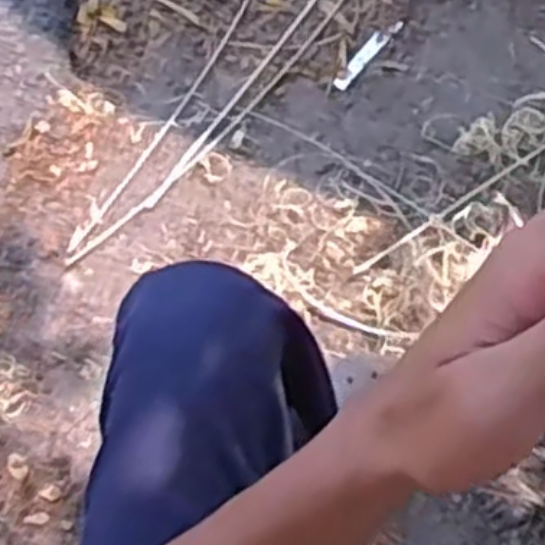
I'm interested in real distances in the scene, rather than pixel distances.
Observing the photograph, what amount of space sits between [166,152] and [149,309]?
2.550ft

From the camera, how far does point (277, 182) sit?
4.401 ft

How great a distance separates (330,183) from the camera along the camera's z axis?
1.33 m

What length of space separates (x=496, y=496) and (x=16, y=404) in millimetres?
597

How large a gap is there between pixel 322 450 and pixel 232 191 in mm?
1010

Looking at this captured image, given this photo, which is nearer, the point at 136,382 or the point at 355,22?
the point at 136,382

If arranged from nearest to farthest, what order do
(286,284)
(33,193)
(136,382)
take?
(136,382) → (286,284) → (33,193)

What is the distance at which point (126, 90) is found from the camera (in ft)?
4.74

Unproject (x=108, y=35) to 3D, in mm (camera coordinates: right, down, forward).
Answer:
(-248, -361, 1491)

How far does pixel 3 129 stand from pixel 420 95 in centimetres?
59.3

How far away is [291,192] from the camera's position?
133.2 centimetres

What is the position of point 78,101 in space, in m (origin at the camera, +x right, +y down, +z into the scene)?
(-0.280, -0.248, 1.430)

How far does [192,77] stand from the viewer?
145.8 centimetres

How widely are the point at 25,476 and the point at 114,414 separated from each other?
1.999 feet

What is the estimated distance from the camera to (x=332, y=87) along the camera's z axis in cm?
141.8

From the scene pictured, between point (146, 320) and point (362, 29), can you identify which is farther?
point (362, 29)

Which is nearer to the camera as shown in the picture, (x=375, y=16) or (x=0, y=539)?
(x=0, y=539)

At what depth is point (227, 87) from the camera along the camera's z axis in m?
1.44

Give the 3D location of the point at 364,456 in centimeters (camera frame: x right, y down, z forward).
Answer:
(3.1, 6.2, 33.2)

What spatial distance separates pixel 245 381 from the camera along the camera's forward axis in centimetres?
63.5

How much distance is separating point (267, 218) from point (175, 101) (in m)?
0.25

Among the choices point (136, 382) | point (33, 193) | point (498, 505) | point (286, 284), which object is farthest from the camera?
point (33, 193)

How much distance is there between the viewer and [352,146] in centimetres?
136.4
